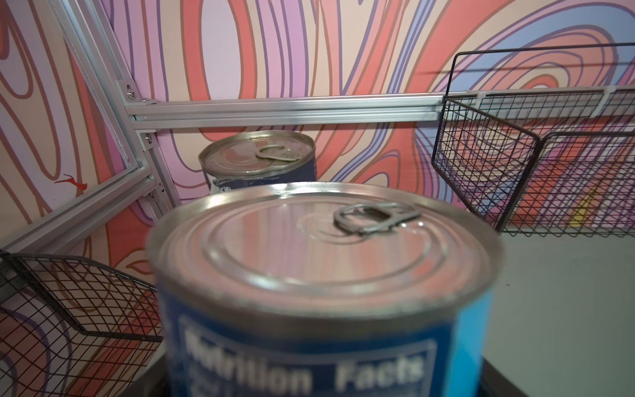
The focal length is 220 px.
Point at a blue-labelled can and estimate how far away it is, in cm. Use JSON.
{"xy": [259, 157], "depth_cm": 13.8}
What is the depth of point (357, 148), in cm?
36.4
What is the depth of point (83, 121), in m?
0.28
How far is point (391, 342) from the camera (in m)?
0.04
